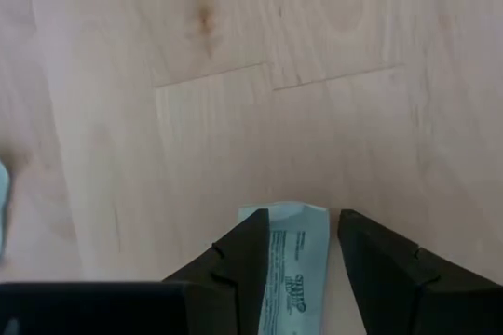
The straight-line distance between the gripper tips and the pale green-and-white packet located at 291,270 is 19 millimetres.
